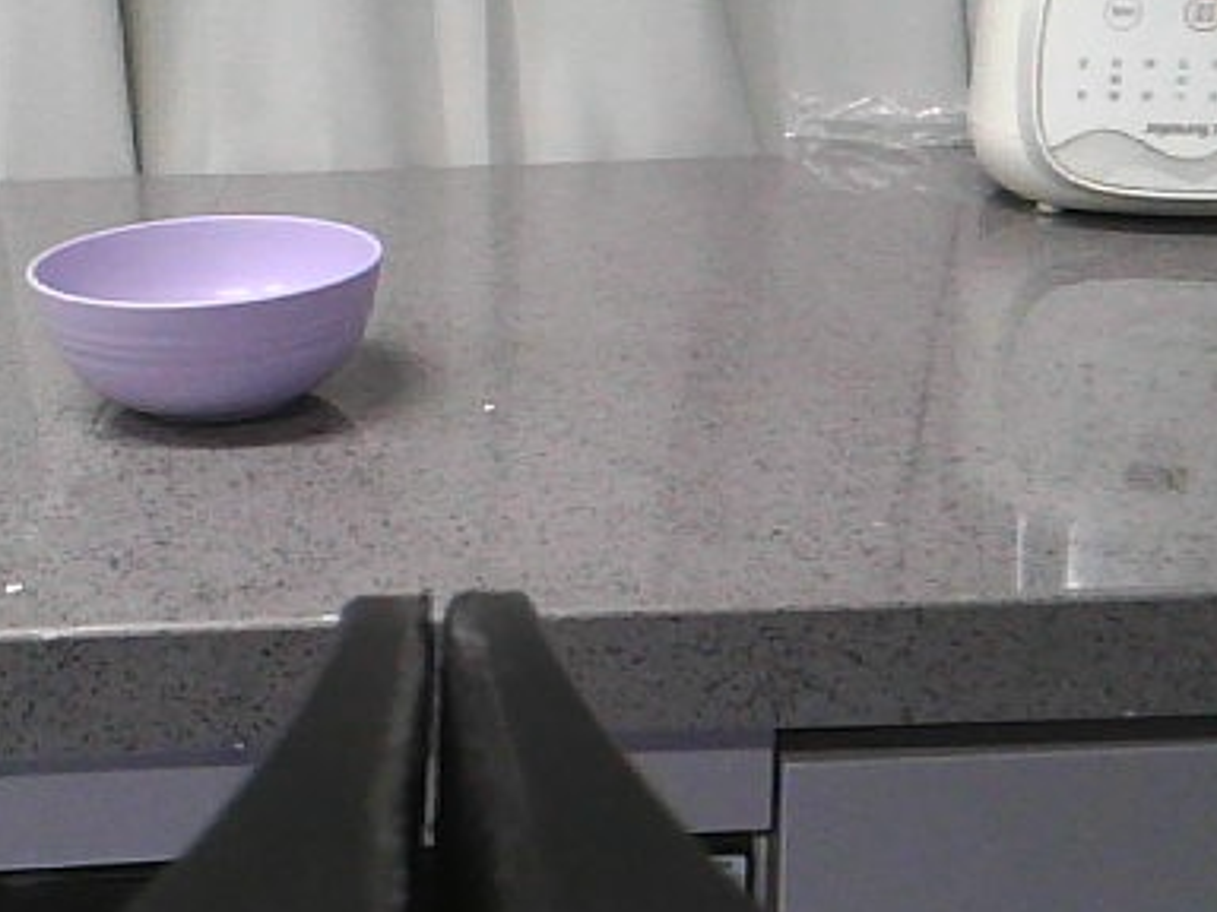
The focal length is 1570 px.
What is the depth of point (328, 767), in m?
0.089
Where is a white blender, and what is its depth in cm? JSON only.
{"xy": [1186, 42], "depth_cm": 76.4}
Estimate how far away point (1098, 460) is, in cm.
52.3
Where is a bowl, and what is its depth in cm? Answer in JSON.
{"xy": [201, 318], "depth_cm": 52.9}
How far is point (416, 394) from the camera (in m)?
0.604
